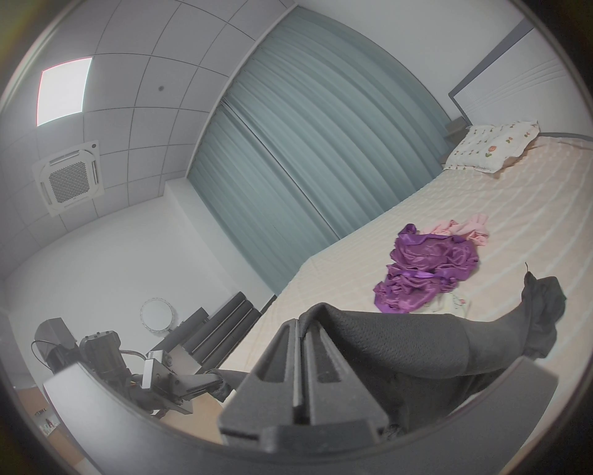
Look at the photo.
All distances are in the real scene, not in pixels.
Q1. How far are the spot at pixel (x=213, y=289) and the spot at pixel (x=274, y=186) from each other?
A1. Approx. 1.97 metres.

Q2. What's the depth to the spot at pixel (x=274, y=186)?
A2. Approx. 1.97 metres.

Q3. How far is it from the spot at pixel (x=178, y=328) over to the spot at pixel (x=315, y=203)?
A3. Approx. 2.37 metres.

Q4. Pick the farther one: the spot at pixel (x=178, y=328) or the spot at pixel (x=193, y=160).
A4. The spot at pixel (x=193, y=160).

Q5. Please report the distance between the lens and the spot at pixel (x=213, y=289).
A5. Approx. 2.46 metres.

